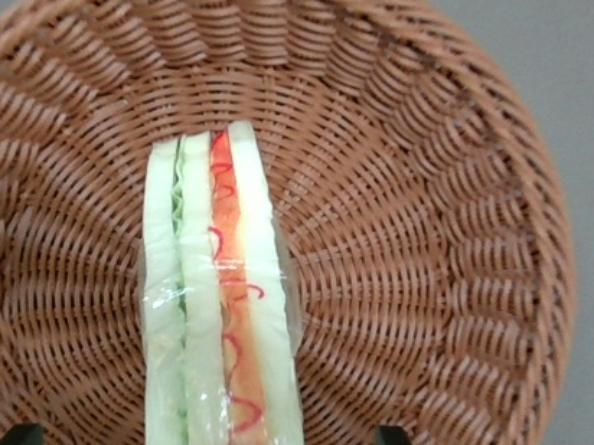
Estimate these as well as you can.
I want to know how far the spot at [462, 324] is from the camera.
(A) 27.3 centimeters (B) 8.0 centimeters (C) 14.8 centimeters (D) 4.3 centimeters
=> A
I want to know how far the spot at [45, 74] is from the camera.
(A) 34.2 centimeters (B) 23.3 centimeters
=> B
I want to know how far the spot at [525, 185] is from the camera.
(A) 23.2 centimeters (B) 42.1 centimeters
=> A
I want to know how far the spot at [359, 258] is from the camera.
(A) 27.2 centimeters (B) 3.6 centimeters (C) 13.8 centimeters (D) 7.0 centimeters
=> A
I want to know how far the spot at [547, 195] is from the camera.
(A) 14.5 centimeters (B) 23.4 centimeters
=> B
